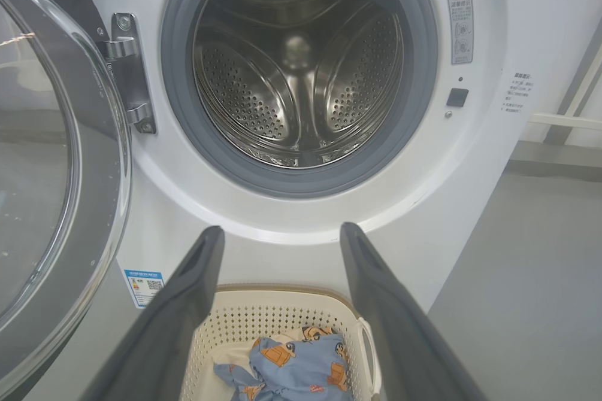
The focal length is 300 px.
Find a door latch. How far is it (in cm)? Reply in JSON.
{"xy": [120, 49], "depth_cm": 31.0}
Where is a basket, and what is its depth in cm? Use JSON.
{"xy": [251, 314], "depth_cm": 50.3}
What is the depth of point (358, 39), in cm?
35.4
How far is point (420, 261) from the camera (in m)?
0.484
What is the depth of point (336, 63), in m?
0.375
